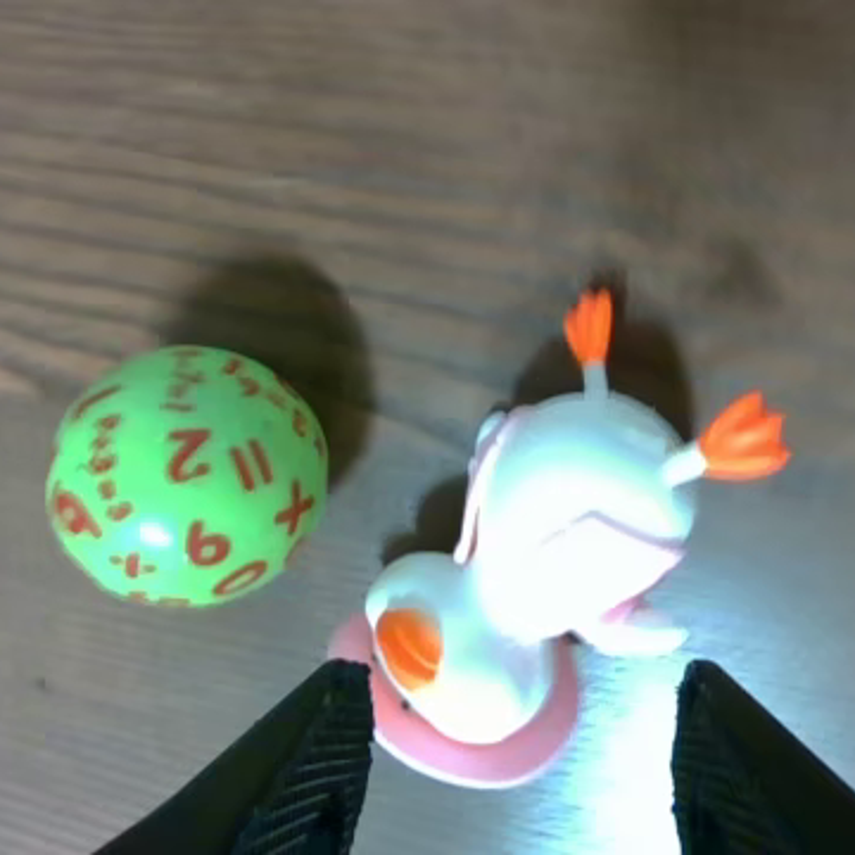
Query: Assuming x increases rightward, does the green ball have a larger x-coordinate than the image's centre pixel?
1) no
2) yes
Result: 1
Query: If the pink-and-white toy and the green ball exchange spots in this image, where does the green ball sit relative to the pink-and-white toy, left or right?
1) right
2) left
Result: 1
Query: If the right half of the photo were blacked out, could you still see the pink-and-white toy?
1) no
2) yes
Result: 1
